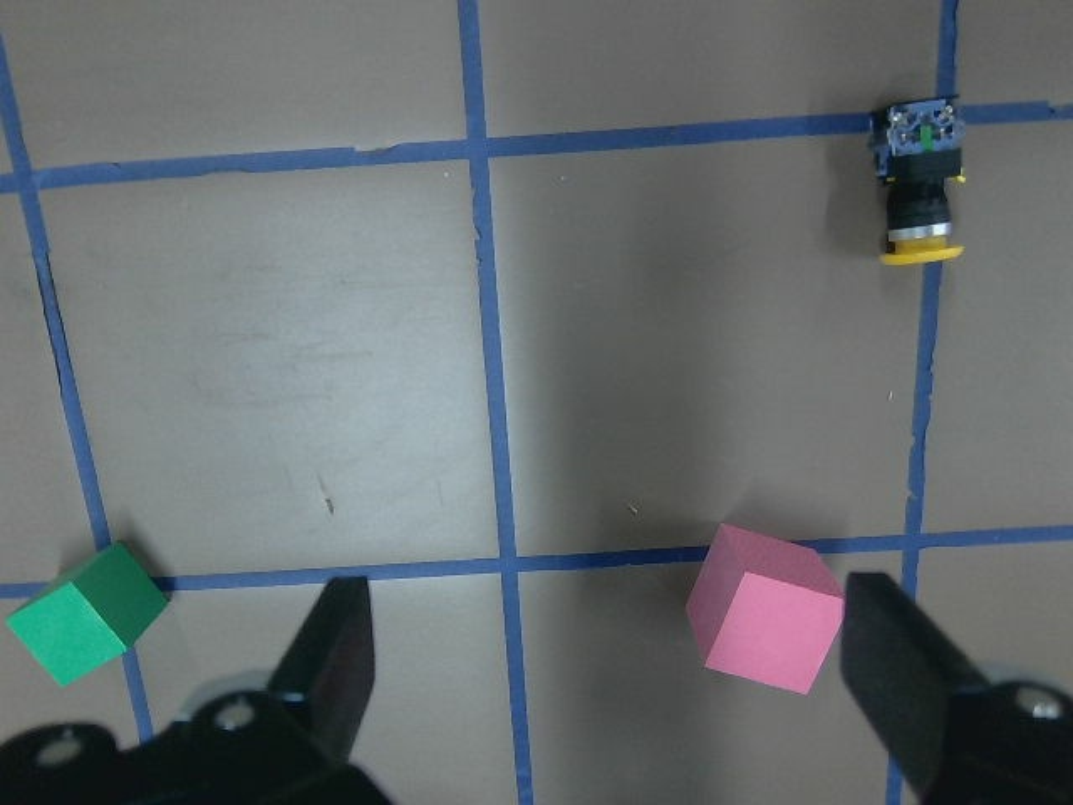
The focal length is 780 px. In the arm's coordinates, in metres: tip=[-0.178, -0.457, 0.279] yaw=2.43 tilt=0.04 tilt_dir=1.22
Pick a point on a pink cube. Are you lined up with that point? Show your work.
Pink cube: pixel (765, 599)
Where the gripper would land: (574, 347)
Gap right in the picture ≈ 0.095 m
Gap up in the picture ≈ -0.121 m
Picture right, in the arm's axes = (cos(yaw), sin(yaw)) = (cos(2.43), sin(2.43)) = (-0.757, 0.653)
Picture up, in the arm's axes = (-sin(yaw), cos(yaw)) = (-0.653, -0.757)
Move = gap right * picture right + gap up * picture up = 0.095 * (-0.757, 0.653) + (-0.121) * (-0.653, -0.757) = (0.007, 0.154) m
New position = tip + move = (-0.178, -0.457) + (0.007, 0.154) = (-0.171, -0.303) m
Distance to move = sqrt(0.007^2 + 0.154^2) = 0.154 m
Lined up (within 0.02 m)? 0.154 >= 0.02, so no
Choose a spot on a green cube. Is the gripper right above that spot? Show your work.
Green cube: pixel (98, 607)
Where the gripper would land: (574, 347)
Gap right in the picture ≈ -0.255 m
Gap up in the picture ≈ -0.129 m
Picture right, in the arm's axes = (cos(yaw), sin(yaw)) = (cos(2.43), sin(2.43)) = (-0.757, 0.653)
Picture up, in the arm's axes = (-sin(yaw), cos(yaw)) = (-0.653, -0.757)
Move = gap right * picture right + gap up * picture up = -0.255 * (-0.757, 0.653) + (-0.129) * (-0.653, -0.757) = (0.277, -0.069) m
New position = tip + move = (-0.178, -0.457) + (0.277, -0.069) = (0.099, -0.526) m
Distance to move = sqrt(0.277^2 + (-0.069)^2) = 0.285 m
Lined up (within 0.02 m)? 0.285 >= 0.02, so no
